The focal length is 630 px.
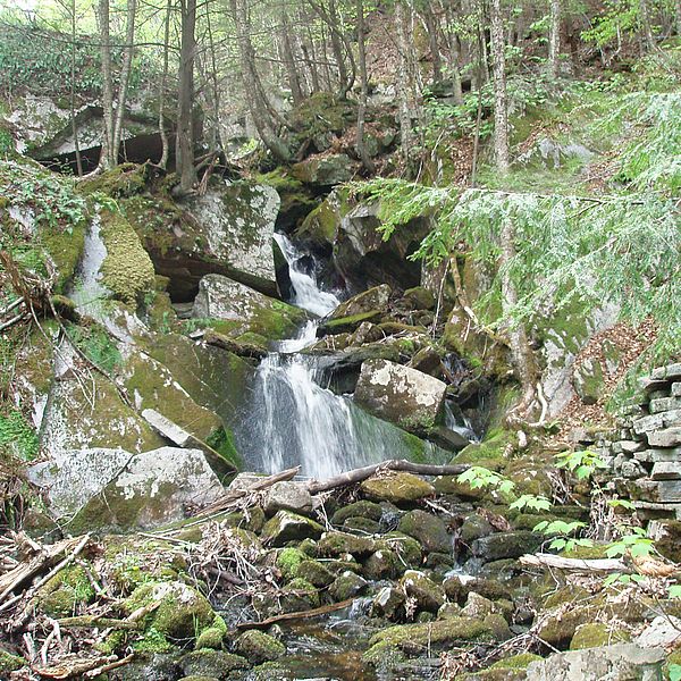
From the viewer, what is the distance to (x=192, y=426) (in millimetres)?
8914

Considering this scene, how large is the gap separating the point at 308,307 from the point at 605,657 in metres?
14.7

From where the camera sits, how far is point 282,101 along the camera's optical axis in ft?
88.0

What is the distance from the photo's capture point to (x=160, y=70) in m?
16.4

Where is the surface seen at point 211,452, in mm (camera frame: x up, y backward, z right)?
(-1497, -8383, -1725)

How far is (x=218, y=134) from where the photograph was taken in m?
16.4

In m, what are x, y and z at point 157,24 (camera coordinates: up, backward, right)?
(12.42, -24.59, -7.20)

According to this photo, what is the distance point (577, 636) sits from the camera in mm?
3377

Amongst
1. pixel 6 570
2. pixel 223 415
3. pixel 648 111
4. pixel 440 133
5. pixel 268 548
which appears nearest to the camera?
pixel 648 111

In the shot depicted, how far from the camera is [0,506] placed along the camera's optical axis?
6.27 metres

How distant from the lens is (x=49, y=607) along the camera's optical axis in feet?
13.9

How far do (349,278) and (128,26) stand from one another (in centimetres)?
799

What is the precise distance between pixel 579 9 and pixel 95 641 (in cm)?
1917

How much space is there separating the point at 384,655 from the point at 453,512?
3.60 meters

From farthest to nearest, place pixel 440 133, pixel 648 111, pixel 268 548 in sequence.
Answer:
pixel 440 133
pixel 268 548
pixel 648 111

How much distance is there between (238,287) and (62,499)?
841 centimetres

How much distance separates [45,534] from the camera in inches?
243

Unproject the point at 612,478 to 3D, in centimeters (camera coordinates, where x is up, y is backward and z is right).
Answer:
(-145, -656, 285)

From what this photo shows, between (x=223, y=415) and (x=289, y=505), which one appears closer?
(x=289, y=505)

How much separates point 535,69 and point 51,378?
1648 centimetres

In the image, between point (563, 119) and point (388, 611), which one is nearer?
point (388, 611)

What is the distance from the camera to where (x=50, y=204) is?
9.95 meters
